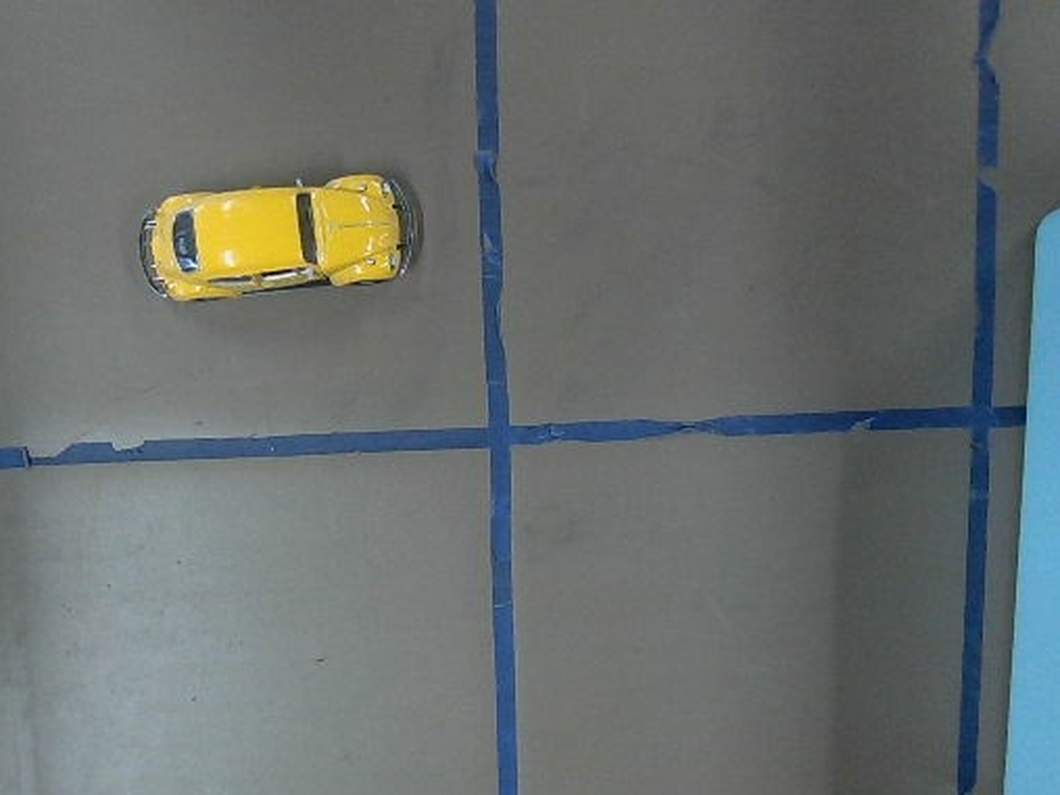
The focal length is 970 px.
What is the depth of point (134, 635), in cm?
49.1
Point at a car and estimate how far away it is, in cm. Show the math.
Location: (211, 245)
Endpoints: (274, 187), (285, 289)
Apparent size = √((285 − 274)² + (289 − 187)²) = 103 px
Actual size ≈ 4.5 cm
Distance = focal length × actual size ÷ apparent size = 970 × 4.5 ÷ 103 = 42.4 cm
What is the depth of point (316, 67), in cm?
45.0
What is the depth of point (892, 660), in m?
0.49
